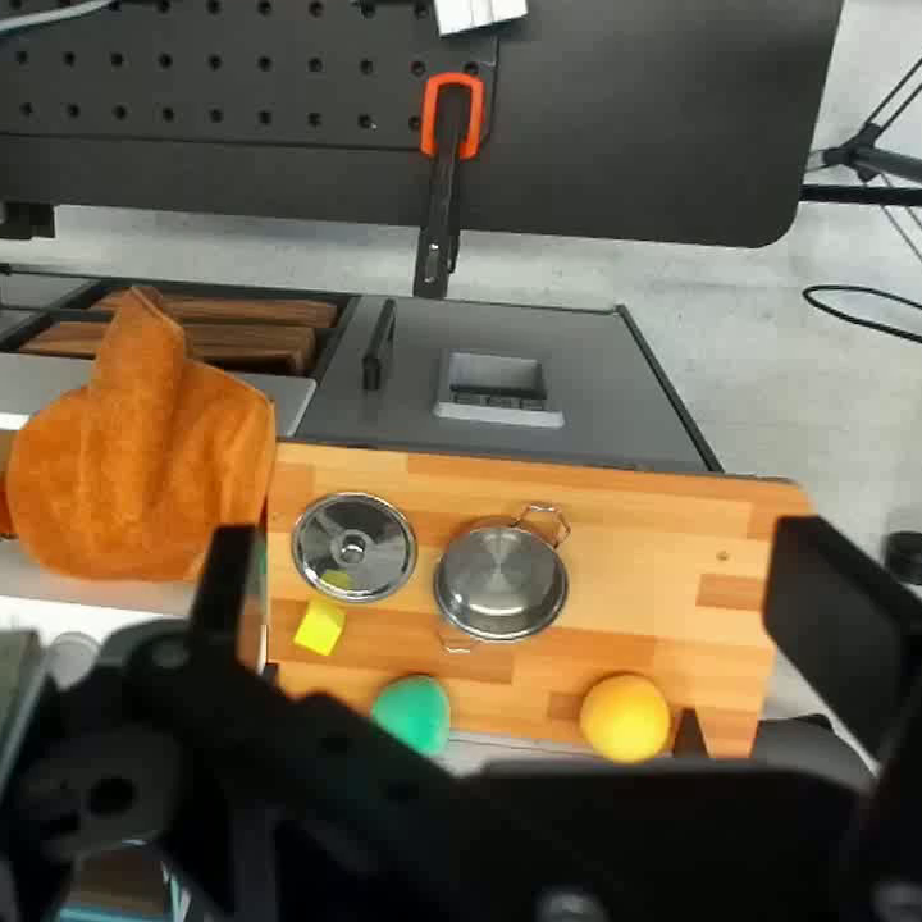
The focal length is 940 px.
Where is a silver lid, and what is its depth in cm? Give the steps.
Location: (370, 571)
Endpoints: (292, 548), (416, 548)
Apparent size = 416 - 292 = 124 px
Real size ≈ 9.8 cm
Distance from the camera = focal length × real size / apparent size = 940 × 9.8 / 124 = 74.3 cm
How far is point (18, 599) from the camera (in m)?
0.807
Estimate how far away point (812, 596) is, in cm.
14.7
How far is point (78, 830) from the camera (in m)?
0.112
